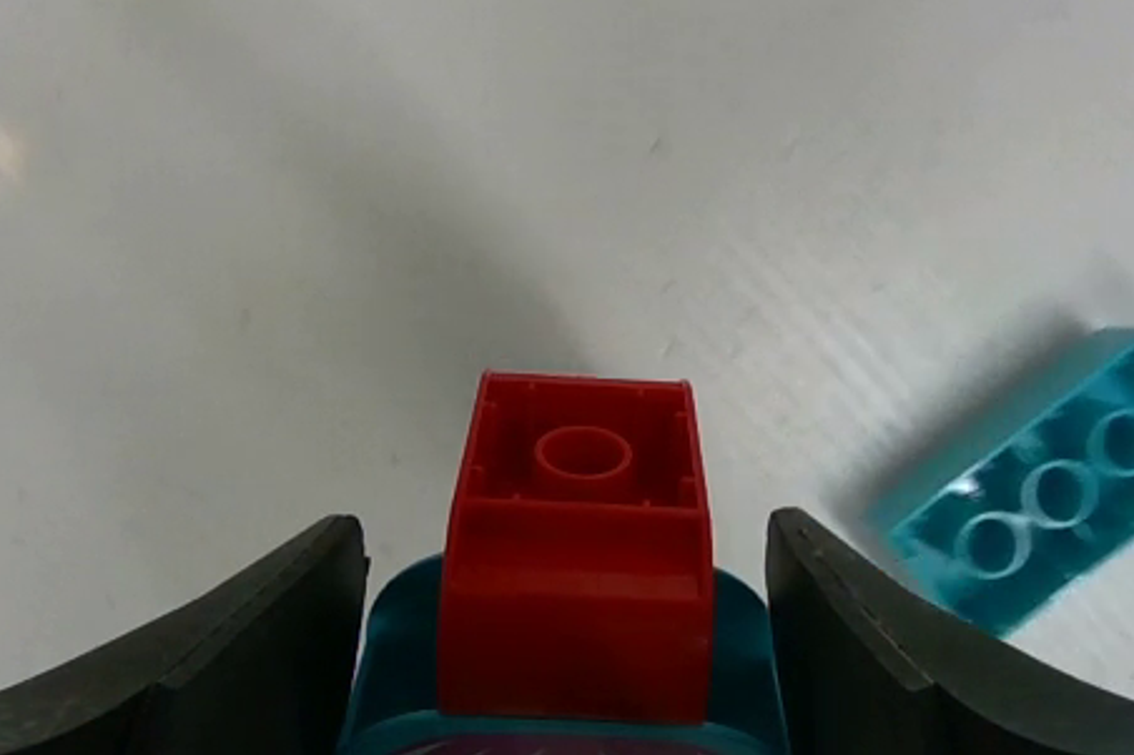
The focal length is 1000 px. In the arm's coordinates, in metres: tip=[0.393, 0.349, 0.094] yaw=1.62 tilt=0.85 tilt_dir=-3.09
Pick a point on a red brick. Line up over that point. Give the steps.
Red brick: pixel (578, 538)
Spot straight below the gripper: (567, 534)
Gap right in the picture ≈ 0.003 m
Gap up in the picture ≈ 0.006 m
Picture right, in the arm's axes = (cos(yaw), sin(yaw)) = (cos(1.62), sin(1.62)) = (-0.049, 0.999)
Picture up, in the arm's axes = (-sin(yaw), cos(yaw)) = (-0.999, -0.049)
Move = gap right × picture right + gap up × picture up = 0.003 × (-0.049, 0.999) + 0.006 × (-0.999, -0.049) = (-0.006, 0.003) m
New position = tip + move = (0.393, 0.349) + (-0.006, 0.003) = (0.387, 0.352) m
Length of the move = √((-0.006)² + 0.003²) = 0.007 m
Lined up before the move (within 0.02 m)? 0.007 < 0.02, so yes
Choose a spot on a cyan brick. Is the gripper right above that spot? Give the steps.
Cyan brick: pixel (1062, 480)
Spot straight below the gripper: (567, 534)
Gap right in the picture ≈ 0.094 m
Gap up in the picture ≈ 0.003 m
Picture right, in the arm's axes = (cos(yaw), sin(yaw)) = (cos(1.62), sin(1.62)) = (-0.049, 0.999)
Picture up, in the arm's axes = (-sin(yaw), cos(yaw)) = (-0.999, -0.049)
Move = gap right × picture right + gap up × picture up = 0.094 × (-0.049, 0.999) + 0.003 × (-0.999, -0.049) = (-0.008, 0.094) m
New position = tip + move = (0.393, 0.349) + (-0.008, 0.094) = (0.385, 0.443) m
Length of the move = √((-0.008)² + 0.094²) = 0.094 m
Lined up (within 0.02 m)? 0.094 ≥ 0.02, so no
